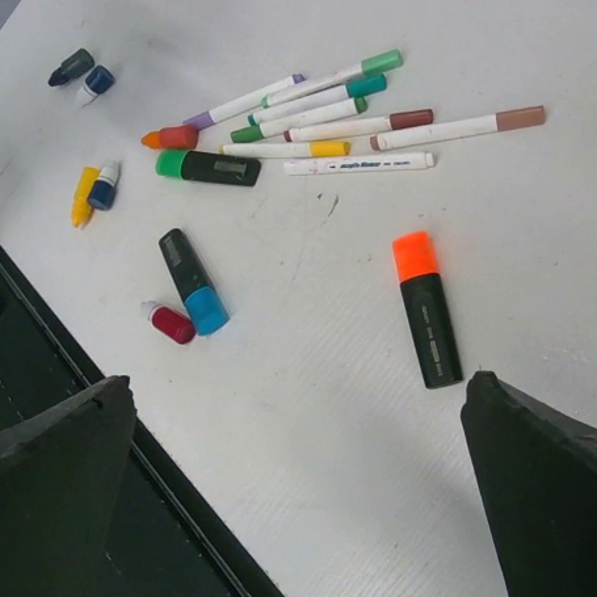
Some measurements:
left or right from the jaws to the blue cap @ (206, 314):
Left
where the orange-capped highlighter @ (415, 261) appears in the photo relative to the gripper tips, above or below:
Above
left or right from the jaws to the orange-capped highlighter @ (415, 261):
Right
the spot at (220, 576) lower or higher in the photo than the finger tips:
Lower
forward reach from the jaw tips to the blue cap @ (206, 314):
20.6 centimeters
